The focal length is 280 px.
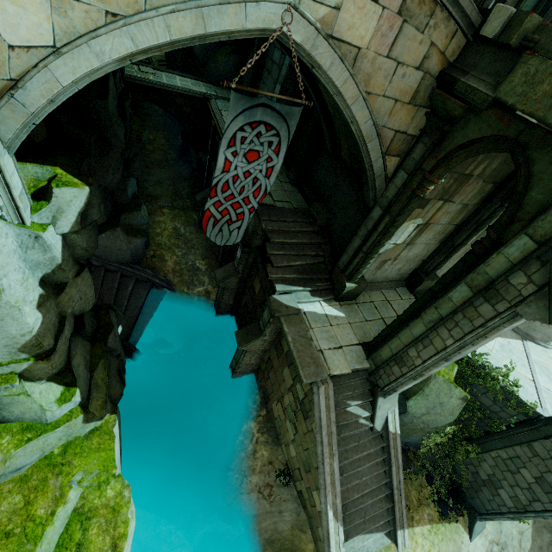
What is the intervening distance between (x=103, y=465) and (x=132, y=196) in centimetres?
1135

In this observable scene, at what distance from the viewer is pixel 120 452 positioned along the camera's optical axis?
8.91 m

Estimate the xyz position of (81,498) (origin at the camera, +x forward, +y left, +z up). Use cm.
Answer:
(692, 488, -559)

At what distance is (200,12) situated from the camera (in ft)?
14.3

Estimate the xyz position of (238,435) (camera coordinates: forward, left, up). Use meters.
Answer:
(11.21, 1.52, -6.50)

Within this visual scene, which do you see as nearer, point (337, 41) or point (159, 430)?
point (337, 41)

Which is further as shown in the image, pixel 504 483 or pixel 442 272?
pixel 442 272

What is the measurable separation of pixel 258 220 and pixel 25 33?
7346 millimetres

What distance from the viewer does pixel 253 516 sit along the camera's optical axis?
9633 millimetres

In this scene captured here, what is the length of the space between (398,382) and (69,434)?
915 centimetres

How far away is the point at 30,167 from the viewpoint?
6191 mm

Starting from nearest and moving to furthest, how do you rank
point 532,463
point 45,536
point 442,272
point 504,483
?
point 45,536 < point 532,463 < point 504,483 < point 442,272

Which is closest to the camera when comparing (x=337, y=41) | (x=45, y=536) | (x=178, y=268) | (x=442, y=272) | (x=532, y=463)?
(x=337, y=41)

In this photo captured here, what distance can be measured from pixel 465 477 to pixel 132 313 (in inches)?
595

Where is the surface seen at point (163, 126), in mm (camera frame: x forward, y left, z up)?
(22891, 9335, 12411)

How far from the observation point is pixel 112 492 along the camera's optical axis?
711 cm

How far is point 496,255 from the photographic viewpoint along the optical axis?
5645 mm

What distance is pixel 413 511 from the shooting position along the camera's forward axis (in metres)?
9.79

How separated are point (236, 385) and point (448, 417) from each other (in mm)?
8576

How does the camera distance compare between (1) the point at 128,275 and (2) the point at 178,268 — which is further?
(2) the point at 178,268

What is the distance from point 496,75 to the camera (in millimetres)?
5562

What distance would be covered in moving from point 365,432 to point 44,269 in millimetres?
10179

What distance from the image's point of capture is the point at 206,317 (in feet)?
47.2
